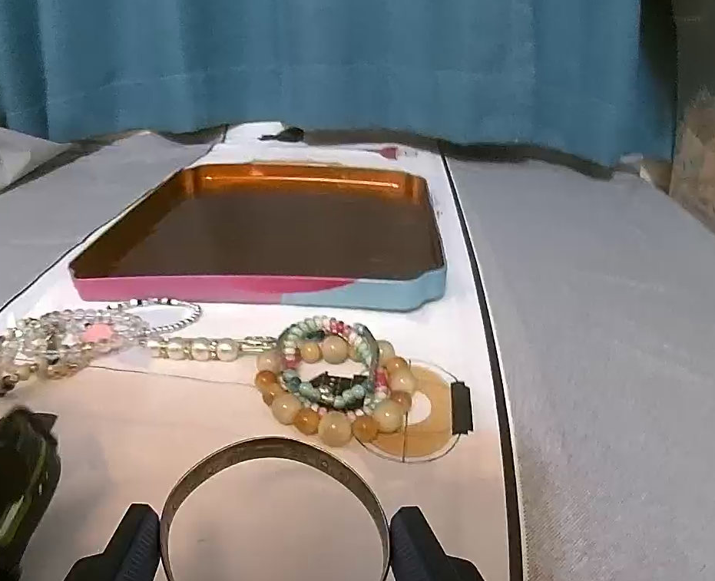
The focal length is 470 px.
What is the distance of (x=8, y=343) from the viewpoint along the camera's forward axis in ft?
0.751

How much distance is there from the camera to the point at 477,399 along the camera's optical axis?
21.0 centimetres

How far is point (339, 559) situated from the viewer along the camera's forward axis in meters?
0.137

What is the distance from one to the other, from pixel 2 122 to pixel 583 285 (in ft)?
2.932

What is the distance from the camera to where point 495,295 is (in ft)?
0.965

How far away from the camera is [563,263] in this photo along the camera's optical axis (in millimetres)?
349

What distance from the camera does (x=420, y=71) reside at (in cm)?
56.7

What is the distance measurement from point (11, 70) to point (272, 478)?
2.696 ft

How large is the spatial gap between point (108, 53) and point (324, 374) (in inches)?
28.17

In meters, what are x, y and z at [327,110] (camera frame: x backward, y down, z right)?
(-0.609, -0.245, -0.031)

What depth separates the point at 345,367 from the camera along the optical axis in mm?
227

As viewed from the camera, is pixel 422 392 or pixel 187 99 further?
pixel 187 99

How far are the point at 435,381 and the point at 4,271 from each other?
1.178 feet

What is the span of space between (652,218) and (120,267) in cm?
55.8

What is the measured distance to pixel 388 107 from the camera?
0.610 meters

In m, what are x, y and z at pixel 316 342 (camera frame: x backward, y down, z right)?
(-0.226, 0.025, -0.020)

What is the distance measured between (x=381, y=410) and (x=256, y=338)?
8.2 cm

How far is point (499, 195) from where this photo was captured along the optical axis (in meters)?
0.483

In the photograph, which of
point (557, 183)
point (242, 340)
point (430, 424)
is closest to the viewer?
point (430, 424)

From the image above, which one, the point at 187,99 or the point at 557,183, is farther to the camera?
the point at 187,99

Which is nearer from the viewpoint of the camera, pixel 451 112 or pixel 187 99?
pixel 451 112

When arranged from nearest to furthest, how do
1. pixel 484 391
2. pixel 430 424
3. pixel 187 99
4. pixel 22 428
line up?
pixel 22 428 → pixel 430 424 → pixel 484 391 → pixel 187 99

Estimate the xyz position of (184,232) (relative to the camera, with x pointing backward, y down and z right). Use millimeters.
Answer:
(-379, -53, -142)
